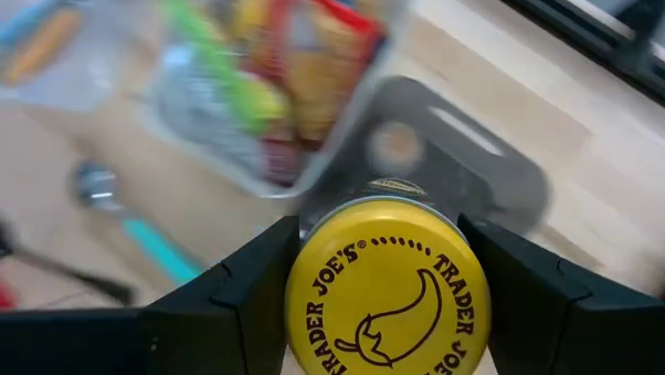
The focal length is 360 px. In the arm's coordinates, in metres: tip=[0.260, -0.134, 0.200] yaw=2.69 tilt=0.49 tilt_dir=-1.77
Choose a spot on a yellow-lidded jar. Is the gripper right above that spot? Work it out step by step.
Yellow-lidded jar: at (386, 290)
Going straight down, the gripper lands at: (386, 234)
Error right in the picture ≈ 0.001 m
Error up in the picture ≈ -0.011 m
Picture right, in the arm's axes = (cos(yaw), sin(yaw)) = (cos(2.69), sin(2.69)) = (-0.900, 0.436)
Picture up, in the arm's axes = (-sin(yaw), cos(yaw)) = (-0.436, -0.900)
Move = error right × picture right + error up × picture up = 0.001 × (-0.900, 0.436) + (-0.011) × (-0.436, -0.900) = (0.004, 0.010) m
Target = tip + move = (0.260, -0.134) + (0.004, 0.010) = (0.264, -0.124) m
Length of the move = √(0.004² + 0.010²) = 0.011 m
Lined up (within 0.02 m)? 0.011 < 0.02, so yes
